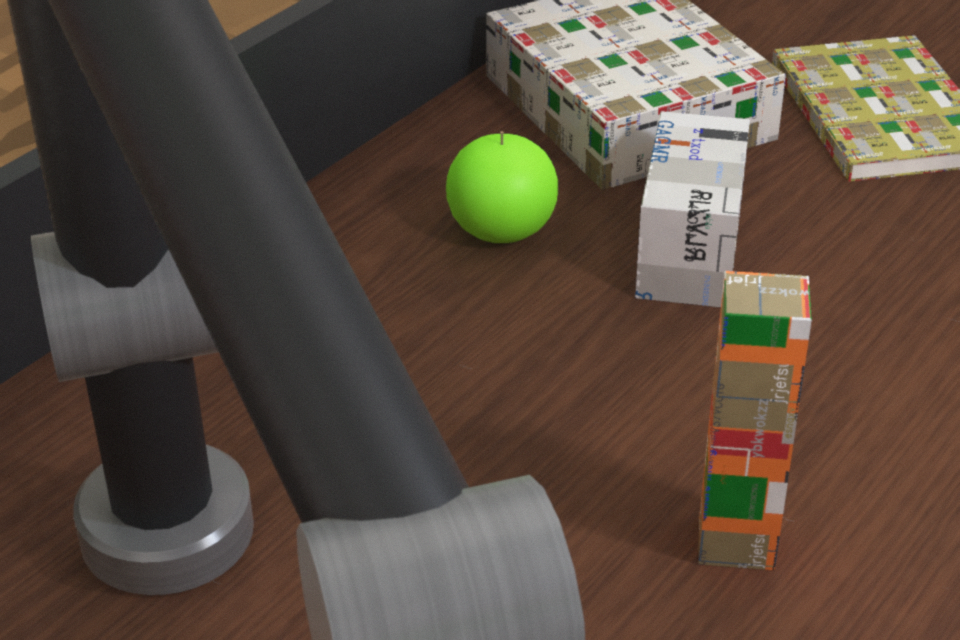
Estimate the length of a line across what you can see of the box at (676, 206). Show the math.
Real size ≈ 6.6 cm
Opposite edges: (642, 203), (739, 213)
Size in the image = √((739 − 642)² + (213 − 203)²) = 98 px
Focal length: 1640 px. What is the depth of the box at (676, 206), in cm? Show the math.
Depth = focal length × real size / size in the image = 1640 × 6.6 / 98 = 110.4 cm
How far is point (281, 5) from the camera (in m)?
3.391
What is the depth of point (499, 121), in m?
1.375
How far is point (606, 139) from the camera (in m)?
1.263
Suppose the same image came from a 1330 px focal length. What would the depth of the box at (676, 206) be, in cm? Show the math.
Depth = focal length × real size / size in the image = 1330 × 6.6 / 98 = 89.6 cm
